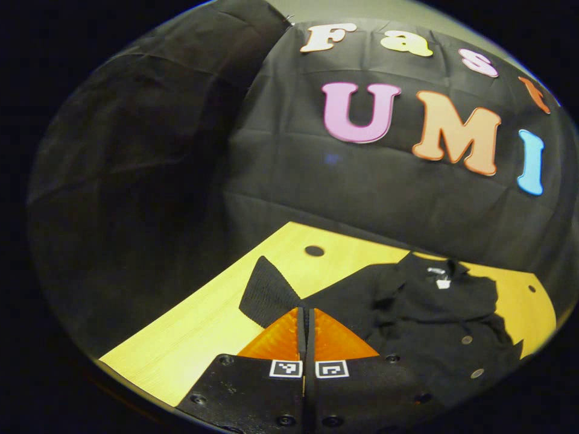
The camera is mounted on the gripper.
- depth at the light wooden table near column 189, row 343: 7 in
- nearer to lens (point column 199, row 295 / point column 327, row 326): Point column 327, row 326
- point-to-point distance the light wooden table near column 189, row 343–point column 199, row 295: 4 in
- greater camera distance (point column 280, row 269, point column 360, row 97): Point column 360, row 97
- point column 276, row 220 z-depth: 34 in
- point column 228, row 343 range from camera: 8 in
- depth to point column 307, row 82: 24 in
